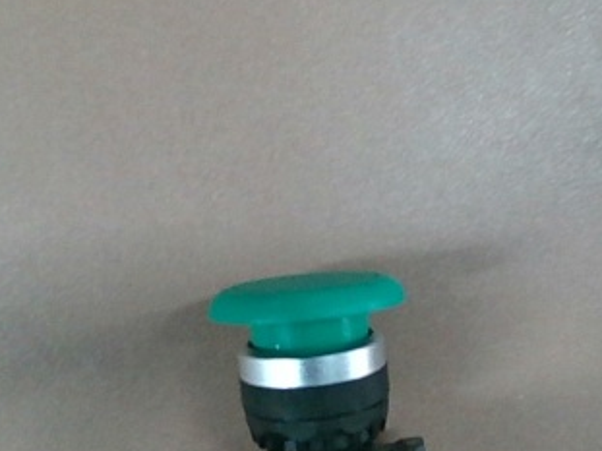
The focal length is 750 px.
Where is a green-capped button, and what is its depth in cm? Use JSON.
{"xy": [304, 312], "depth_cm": 13.7}
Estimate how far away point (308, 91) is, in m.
0.177
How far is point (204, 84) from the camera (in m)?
0.176
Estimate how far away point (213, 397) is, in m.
0.179
